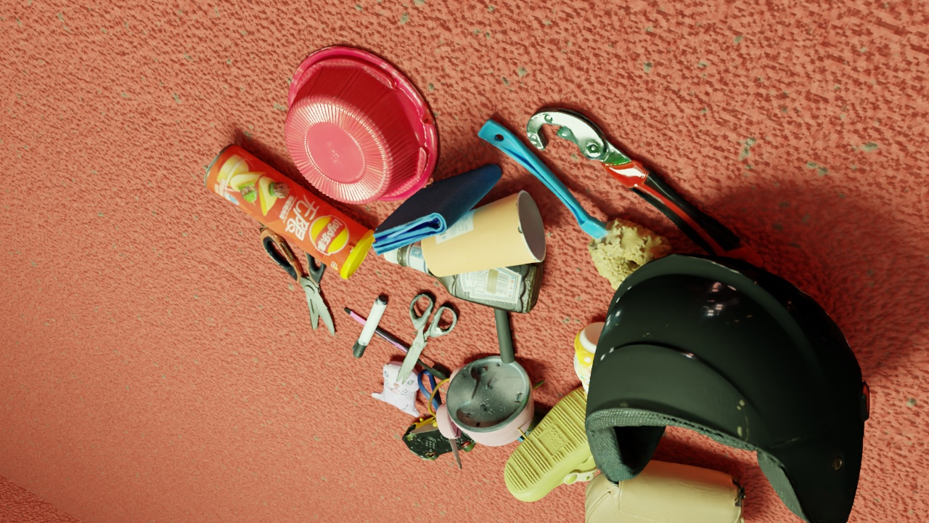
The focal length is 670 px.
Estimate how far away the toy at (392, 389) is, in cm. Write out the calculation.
Edge pixels: (372, 393), (419, 415)
Real size across the view ≈ 8.1 cm
Size in pixels = √((419 − 372)² + (415 − 393)²) = 52 px
Depth = focal length × real size ÷ size in pixels = 670 × 8.1 ÷ 52 = 104.4 cm
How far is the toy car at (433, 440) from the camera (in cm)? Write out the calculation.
Edge pixels: (415, 422), (468, 451)
Real size across the view ≈ 9.8 cm
Size in pixels = √((468 − 415)² + (451 − 422)²) = 60 px
Depth = focal length × real size ÷ size in pixels = 670 × 9.8 ÷ 60 = 109.4 cm
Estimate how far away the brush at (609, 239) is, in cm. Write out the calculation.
Edge pixels: (490, 119), (632, 273)
Real size across the view ≈ 21.8 cm
Size in pixels = √((632 − 490)² + (273 − 119)²) = 209 px
Depth = focal length × real size ÷ size in pixels = 670 × 21.8 ÷ 209 = 69.9 cm
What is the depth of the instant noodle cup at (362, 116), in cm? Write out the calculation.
Edge pixels: (357, 48), (357, 204)
Real size across the view ≈ 17.4 cm
Size in pixels = 204 − 48 = 156 px
Depth = focal length × real size ÷ size in pixels = 670 × 17.4 ÷ 156 = 74.7 cm
